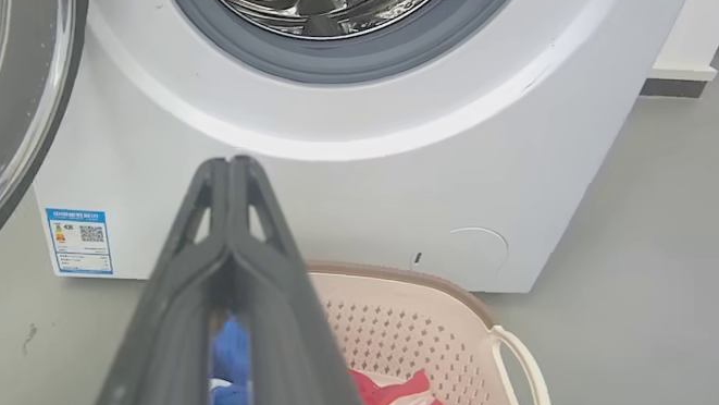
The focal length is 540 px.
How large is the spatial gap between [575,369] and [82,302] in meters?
0.614

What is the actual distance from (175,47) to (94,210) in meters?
0.223

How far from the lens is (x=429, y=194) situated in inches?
24.34

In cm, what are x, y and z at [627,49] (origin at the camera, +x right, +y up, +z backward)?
(24.1, 14.2, -53.5)

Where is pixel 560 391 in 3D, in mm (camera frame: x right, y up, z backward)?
(224, -214, -698)

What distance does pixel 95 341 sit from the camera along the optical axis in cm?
61.0

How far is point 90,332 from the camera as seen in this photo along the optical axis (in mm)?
617

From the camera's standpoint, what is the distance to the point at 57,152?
0.503 meters

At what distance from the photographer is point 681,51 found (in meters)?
1.271

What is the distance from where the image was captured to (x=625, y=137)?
1167mm

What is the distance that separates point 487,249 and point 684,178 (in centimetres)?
59.2

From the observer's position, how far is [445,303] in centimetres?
58.3

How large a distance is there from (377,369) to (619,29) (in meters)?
0.419

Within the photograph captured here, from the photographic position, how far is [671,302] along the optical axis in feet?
2.767

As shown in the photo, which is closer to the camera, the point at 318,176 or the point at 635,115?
the point at 318,176

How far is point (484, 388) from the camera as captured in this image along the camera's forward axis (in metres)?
0.554

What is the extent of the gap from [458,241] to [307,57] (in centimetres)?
29.8

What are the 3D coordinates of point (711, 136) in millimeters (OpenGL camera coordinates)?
(703, 139, -1229)

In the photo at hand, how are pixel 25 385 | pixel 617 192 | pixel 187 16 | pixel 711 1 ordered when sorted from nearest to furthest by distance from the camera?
pixel 187 16 < pixel 25 385 < pixel 617 192 < pixel 711 1

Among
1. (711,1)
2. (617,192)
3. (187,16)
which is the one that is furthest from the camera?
(711,1)

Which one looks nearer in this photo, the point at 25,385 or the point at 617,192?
the point at 25,385

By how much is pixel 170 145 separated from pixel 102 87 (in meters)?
0.090
